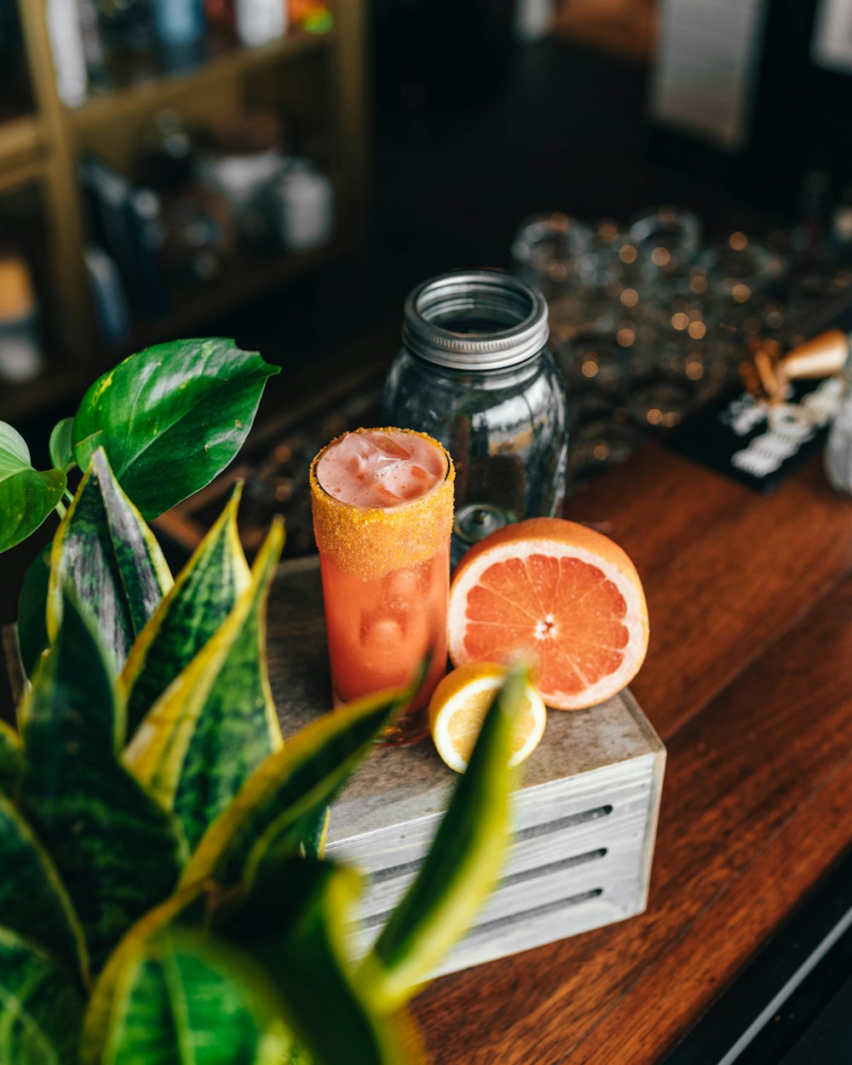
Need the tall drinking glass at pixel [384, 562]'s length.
I'd say 14.7 cm.

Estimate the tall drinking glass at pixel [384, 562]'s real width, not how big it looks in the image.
That'd be about 6.0 cm.

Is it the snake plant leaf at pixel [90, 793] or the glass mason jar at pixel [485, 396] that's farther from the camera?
It would be the glass mason jar.

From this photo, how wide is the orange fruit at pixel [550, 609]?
It measures about 10.5 cm.

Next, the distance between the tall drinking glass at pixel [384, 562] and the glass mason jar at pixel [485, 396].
Estimated: 19.2 cm.

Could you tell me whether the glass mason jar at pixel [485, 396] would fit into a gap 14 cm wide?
yep

